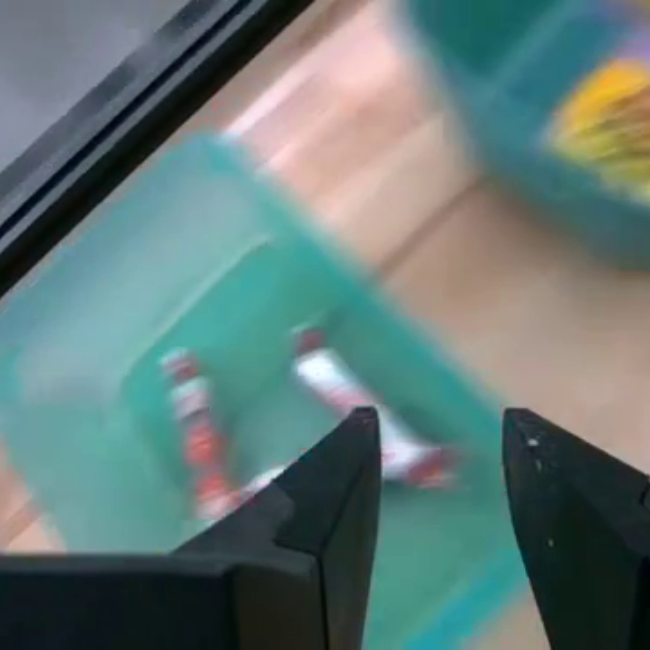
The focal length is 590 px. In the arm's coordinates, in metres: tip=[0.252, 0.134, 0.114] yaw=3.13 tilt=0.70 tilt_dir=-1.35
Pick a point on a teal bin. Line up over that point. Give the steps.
Teal bin: pixel (511, 51)
Going straight down, the gripper lands at: (479, 482)
Error right in the picture ≈ 0.025 m
Error up in the picture ≈ 0.182 m
Picture right, in the arm's axes = (cos(yaw), sin(yaw)) = (cos(3.13), sin(3.13)) = (-1.000, 0.012)
Picture up, in the arm's axes = (-sin(yaw), cos(yaw)) = (-0.012, -1.000)
Move = error right * picture right + error up * picture up = 0.025 * (-1.000, 0.012) + 0.182 * (-0.012, -1.000) = (-0.027, -0.182) m
Goal = tip + move = (0.252, 0.134) + (-0.027, -0.182) = (0.225, -0.048) m
Length of the move = sqrt((-0.027)^2 + (-0.182)^2) = 0.184 m
Already lined up (within 0.02 m)? 0.184 >= 0.02, so no
